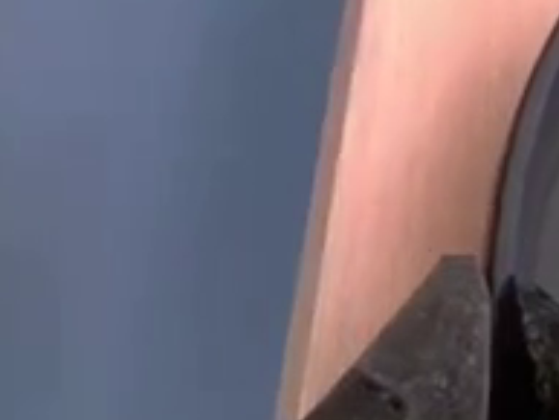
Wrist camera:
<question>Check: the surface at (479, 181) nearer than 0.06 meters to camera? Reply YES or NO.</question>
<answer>NO</answer>
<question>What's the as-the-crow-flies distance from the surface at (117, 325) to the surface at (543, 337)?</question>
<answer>0.191 meters</answer>
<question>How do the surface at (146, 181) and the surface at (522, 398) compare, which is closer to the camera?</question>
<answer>the surface at (522, 398)</answer>
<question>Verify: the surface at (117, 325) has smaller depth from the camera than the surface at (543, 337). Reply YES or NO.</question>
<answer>NO</answer>
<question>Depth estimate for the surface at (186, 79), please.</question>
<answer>0.290 meters</answer>
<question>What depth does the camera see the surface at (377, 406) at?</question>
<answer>0.071 meters</answer>
